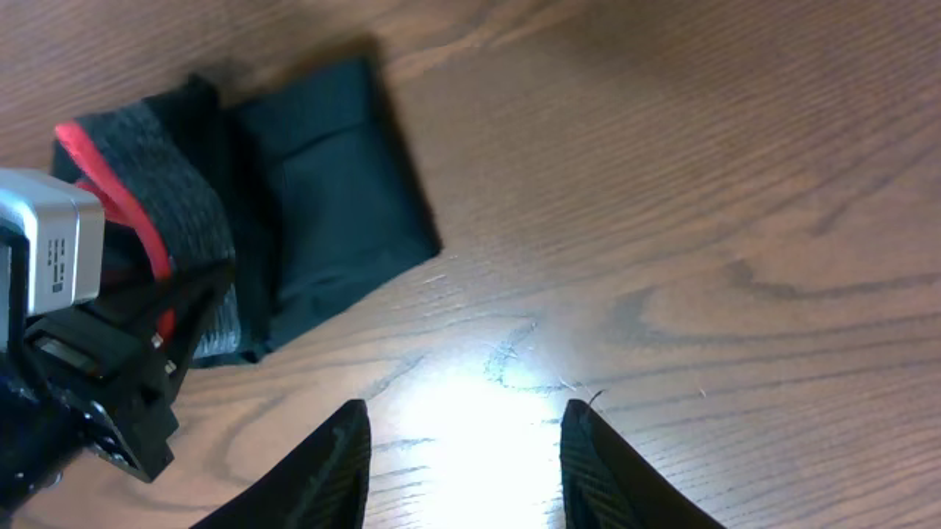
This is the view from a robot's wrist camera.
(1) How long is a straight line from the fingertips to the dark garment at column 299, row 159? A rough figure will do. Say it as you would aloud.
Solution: twenty-seven centimetres
